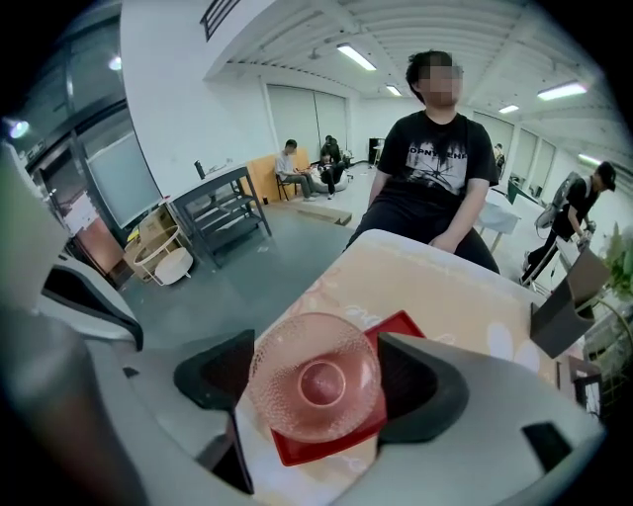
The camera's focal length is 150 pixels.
Determine the additional camera distance of point (316, 198) over point (278, 206). Answer in a sentence.

It's 41 centimetres deeper.

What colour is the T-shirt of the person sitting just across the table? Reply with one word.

Black

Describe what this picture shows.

A gripper holds a translucent pinkish bowl above a table in a large white room, with a person seated across from it and several other people in the background.

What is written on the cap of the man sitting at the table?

He isn't wearing a cap.

What distance separates point (375, 198) from the red tray @ (400, 324)? Tell me briefly.

65 centimetres or so.

Relative to the camera, is the red tray @ (400, 324) farther off than point (262, 232)? (yes/no)

no

Give me the range from the camera to point (375, 198). Answer in a sentence.

Point (375, 198) sits about 67 centimetres away.

